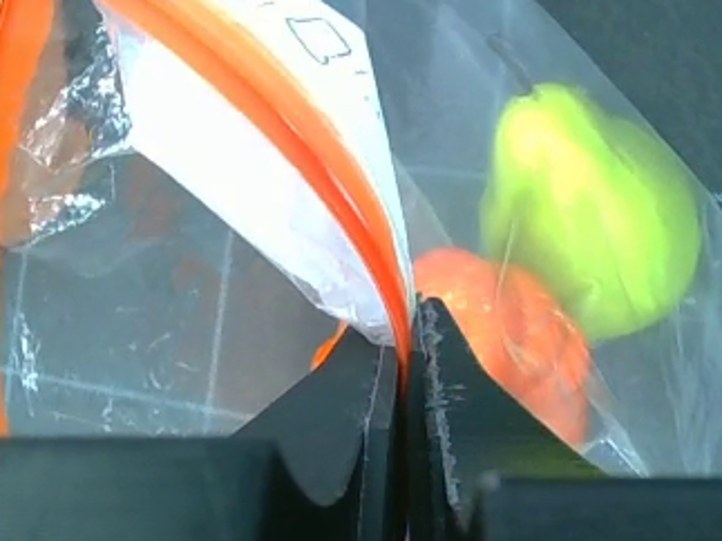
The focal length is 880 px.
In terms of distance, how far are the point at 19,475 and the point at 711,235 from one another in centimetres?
30.8

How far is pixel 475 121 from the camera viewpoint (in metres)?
0.342

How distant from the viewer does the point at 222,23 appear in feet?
0.408

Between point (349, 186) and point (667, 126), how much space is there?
0.758ft

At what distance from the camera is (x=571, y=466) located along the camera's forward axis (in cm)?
8.1

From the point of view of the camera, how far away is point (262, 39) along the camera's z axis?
12.5 centimetres

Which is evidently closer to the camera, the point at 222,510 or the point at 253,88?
the point at 222,510

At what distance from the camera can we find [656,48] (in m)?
0.316

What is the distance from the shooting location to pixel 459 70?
34.5cm

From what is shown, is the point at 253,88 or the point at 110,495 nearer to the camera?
the point at 110,495

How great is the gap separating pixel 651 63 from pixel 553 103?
39 millimetres

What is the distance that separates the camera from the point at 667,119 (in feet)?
1.032

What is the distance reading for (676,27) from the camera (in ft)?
1.029

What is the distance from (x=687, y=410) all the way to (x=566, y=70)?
134mm

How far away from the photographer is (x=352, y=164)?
0.120 m

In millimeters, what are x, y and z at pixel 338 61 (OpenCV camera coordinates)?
(-3, -31, 130)

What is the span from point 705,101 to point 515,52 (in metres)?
0.074

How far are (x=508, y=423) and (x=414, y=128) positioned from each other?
0.881ft

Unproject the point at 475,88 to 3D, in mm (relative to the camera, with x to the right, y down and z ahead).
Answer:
(45, -72, 343)

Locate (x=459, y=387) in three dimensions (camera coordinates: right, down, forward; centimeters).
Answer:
(1.2, 1.4, 10.5)
